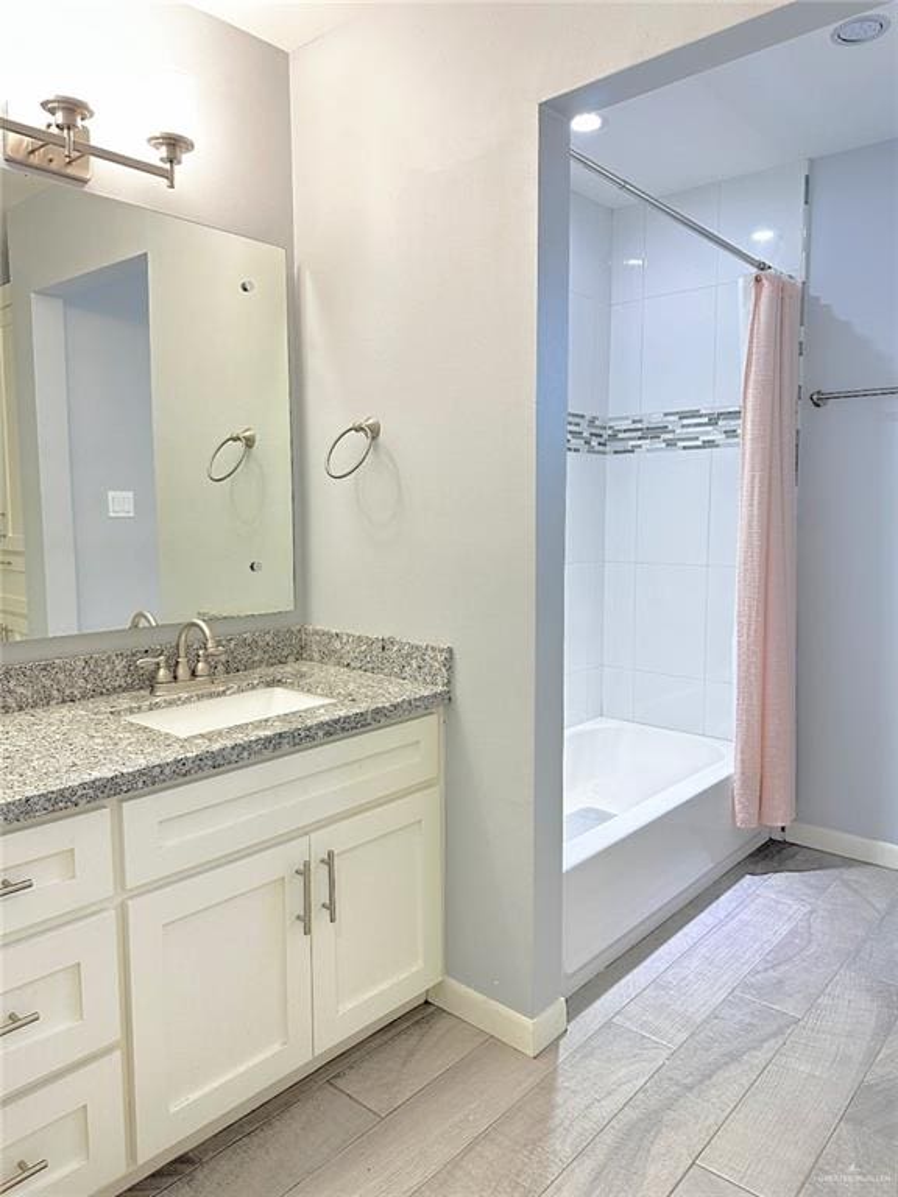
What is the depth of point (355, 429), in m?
2.191
